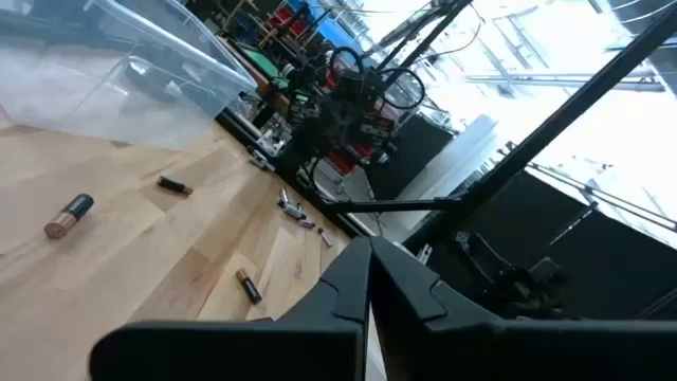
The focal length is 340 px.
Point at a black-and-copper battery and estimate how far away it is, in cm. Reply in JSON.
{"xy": [67, 218], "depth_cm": 26.8}
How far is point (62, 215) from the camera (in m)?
0.268
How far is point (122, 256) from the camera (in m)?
0.297
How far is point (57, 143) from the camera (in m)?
0.341
